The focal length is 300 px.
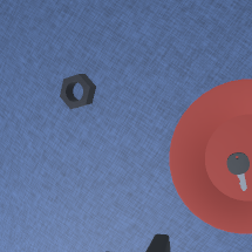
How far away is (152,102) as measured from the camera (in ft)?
1.193

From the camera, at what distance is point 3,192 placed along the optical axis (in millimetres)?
460

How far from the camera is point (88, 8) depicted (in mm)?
372

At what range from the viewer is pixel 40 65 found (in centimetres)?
40.4

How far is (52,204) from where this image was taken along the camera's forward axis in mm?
433

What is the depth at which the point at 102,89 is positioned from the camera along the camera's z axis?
0.381m

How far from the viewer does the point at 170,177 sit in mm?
371

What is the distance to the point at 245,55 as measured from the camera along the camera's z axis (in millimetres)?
322
